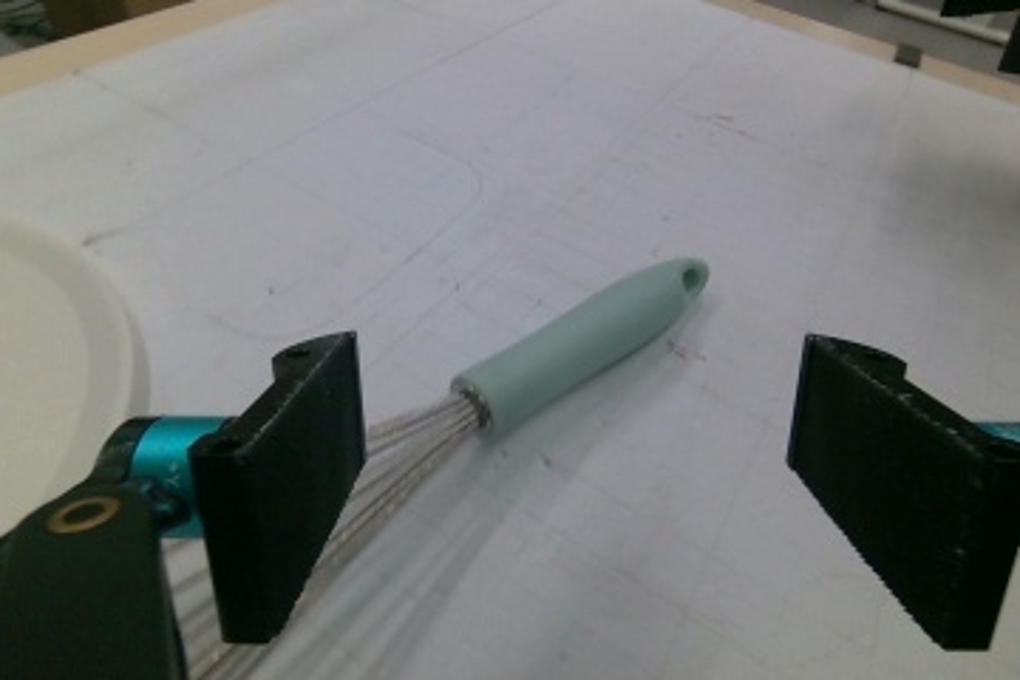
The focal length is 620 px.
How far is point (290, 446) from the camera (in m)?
0.076
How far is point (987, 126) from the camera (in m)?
0.416
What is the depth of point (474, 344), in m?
0.226
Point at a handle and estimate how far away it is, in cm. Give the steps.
Position in the image: (579, 338)
Edge pixels: (570, 313), (605, 368)
Apparent size = √((605 − 570)² + (368 − 313)²) = 65 px
Actual size ≈ 2.3 cm
Distance from the camera = focal length × actual size ÷ apparent size = 620 × 2.3 ÷ 65 = 21.9 cm
